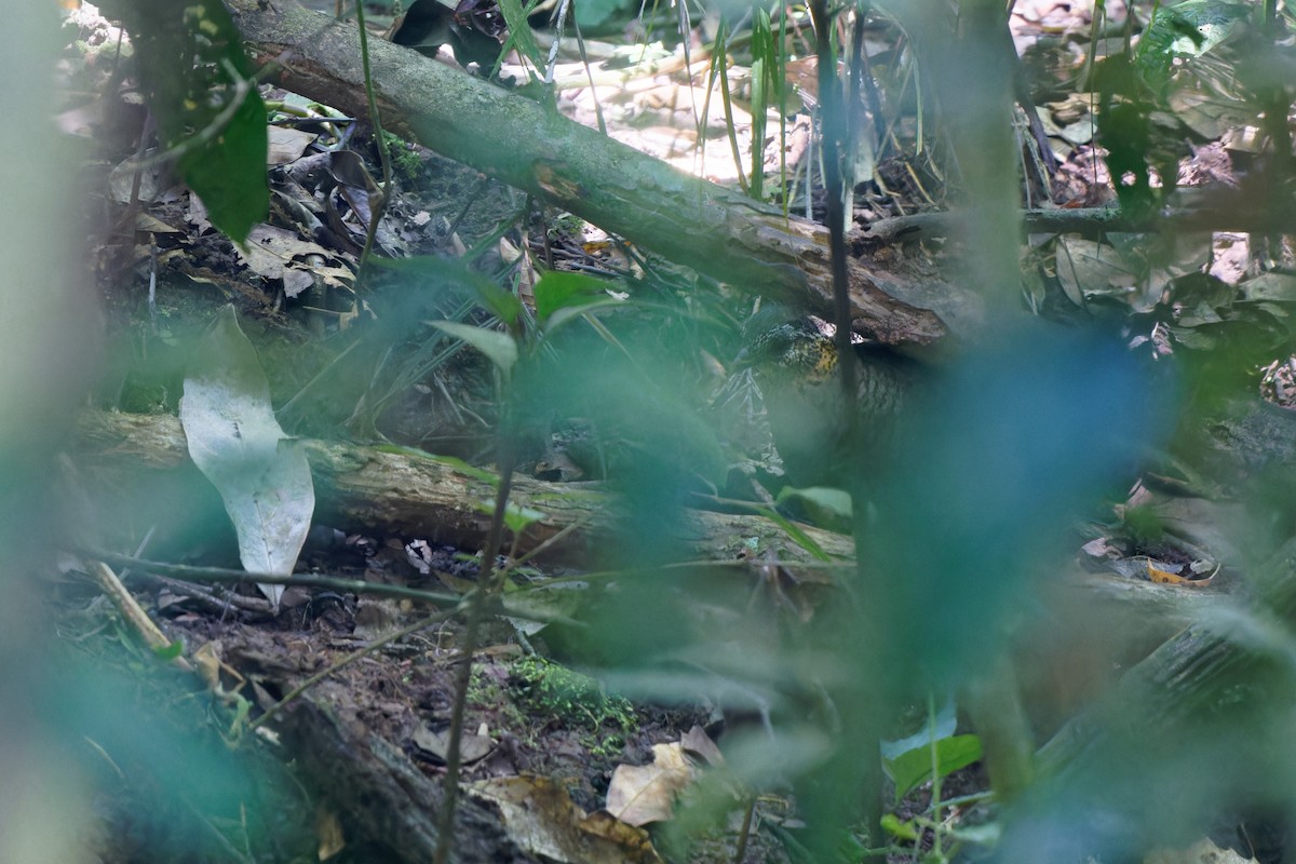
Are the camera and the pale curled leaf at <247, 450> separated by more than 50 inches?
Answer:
no
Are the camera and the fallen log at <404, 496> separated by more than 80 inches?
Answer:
no
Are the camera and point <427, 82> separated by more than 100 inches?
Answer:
no
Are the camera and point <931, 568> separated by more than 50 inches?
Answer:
no
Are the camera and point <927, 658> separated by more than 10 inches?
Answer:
yes
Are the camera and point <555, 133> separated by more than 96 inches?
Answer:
no
